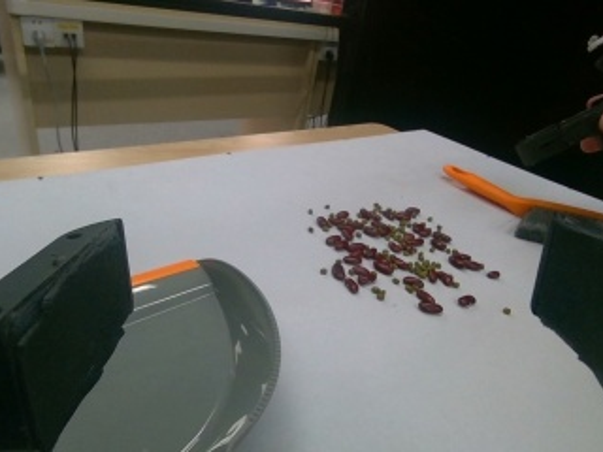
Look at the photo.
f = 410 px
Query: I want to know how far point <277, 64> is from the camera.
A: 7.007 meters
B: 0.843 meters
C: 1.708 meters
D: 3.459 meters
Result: C: 1.708 meters
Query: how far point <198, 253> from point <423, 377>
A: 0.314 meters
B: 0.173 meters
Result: B: 0.173 meters
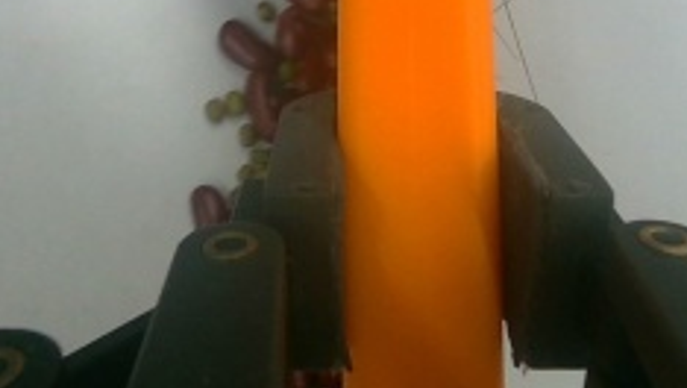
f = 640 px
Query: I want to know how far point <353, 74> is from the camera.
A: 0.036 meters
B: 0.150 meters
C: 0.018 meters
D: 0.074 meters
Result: D: 0.074 meters
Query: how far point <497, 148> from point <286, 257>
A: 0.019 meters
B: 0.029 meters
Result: B: 0.029 meters
